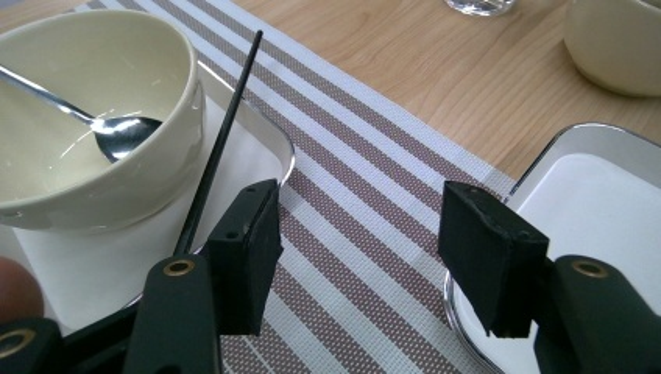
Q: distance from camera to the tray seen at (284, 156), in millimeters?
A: 197 mm
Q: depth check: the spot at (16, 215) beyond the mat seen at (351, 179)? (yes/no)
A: no
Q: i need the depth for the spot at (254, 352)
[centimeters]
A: 15.1 cm
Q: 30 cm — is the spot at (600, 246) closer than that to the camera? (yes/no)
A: yes
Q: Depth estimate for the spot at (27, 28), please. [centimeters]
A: 17.0 cm
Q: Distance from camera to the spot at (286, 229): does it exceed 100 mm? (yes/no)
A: yes
